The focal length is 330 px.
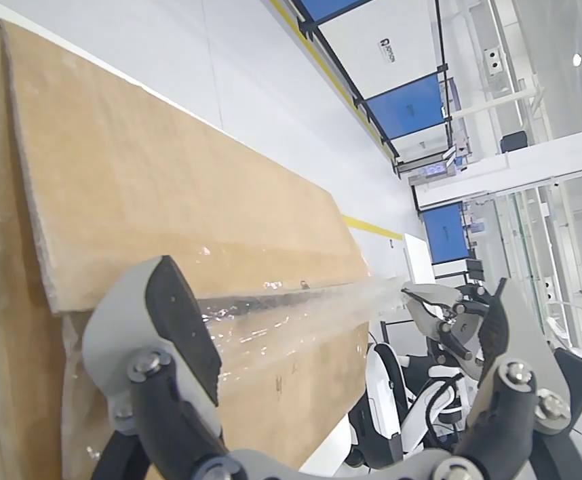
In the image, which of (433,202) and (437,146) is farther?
(433,202)

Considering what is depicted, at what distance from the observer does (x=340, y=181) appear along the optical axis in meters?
3.087

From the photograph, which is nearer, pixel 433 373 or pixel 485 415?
pixel 485 415

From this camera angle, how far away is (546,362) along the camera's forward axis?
7.2cm

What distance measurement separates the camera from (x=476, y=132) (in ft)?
21.971

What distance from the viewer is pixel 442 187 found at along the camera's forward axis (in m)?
7.075

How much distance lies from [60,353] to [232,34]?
2.162 meters

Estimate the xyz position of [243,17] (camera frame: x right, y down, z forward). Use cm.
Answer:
(-28.7, -133.8, 207.0)

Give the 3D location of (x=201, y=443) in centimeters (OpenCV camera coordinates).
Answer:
(-1.9, 4.3, 6.8)

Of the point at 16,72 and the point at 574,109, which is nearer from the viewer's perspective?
the point at 16,72

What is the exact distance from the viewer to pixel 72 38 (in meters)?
1.068

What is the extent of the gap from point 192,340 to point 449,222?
813.2cm

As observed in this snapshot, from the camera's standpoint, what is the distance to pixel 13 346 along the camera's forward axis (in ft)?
0.362

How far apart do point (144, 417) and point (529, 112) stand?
922.3cm

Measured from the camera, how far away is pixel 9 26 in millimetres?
130

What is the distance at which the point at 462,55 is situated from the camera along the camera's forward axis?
6256 millimetres

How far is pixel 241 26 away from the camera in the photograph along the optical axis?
203.0 centimetres

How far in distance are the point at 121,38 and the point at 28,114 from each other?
1.389 m

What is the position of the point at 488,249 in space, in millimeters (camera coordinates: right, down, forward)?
(5191, 233, 7921)

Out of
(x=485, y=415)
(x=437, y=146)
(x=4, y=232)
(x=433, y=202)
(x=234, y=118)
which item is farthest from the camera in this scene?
(x=433, y=202)

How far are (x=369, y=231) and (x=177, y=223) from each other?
353.1cm

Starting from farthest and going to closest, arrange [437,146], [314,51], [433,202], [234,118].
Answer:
1. [433,202]
2. [437,146]
3. [314,51]
4. [234,118]

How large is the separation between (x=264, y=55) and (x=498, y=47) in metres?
6.493
